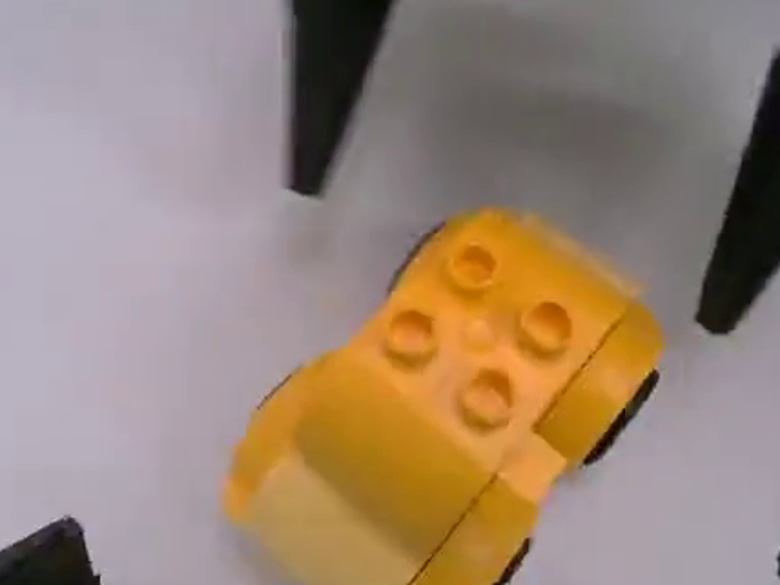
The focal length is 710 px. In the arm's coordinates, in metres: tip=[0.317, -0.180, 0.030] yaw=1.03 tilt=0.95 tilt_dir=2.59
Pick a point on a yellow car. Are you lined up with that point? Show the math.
Yellow car: pixel (440, 420)
Spot straight below the gripper: (438, 582)
Error right in the picture ≈ 0.000 m
Error up in the picture ≈ 0.023 m
Picture right, in the arm's axes = (cos(yaw), sin(yaw)) = (cos(1.03), sin(1.03)) = (0.515, 0.857)
Picture up, in the arm's axes = (-sin(yaw), cos(yaw)) = (-0.857, 0.515)
Move = error right × picture right + error up × picture up = 0.000 × (0.515, 0.857) + 0.023 × (-0.857, 0.515) = (-0.020, 0.012) m
New position = tip + move = (0.317, -0.180) + (-0.020, 0.012) = (0.297, -0.168) m
Distance to move = √((-0.020)² + 0.012²) = 0.023 m
Lined up (within 0.02 m)? 0.023 ≥ 0.02, so no
